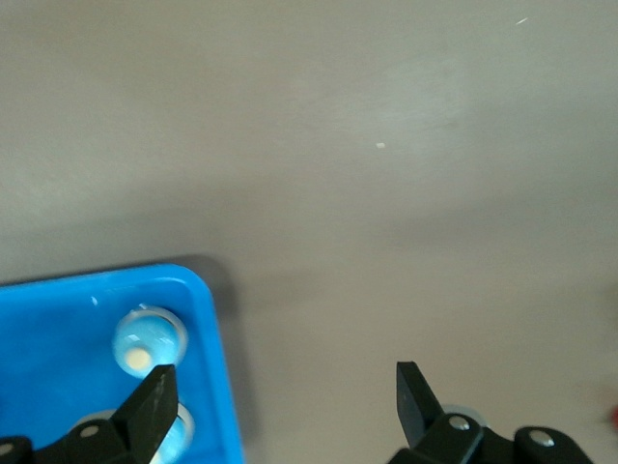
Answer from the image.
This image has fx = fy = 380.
Question: camera to the point at x=352, y=391 distance pls
In cm, please. Number only.
Answer: 39.7

Question: What's the distance from my viewpoint to the point at x=129, y=120 in cm? Number only.
Answer: 33.0

Question: If you stretched a string from the point at x=129, y=120 straight to the point at x=352, y=391, how long would it be in cm? Number only.
Answer: 34.5

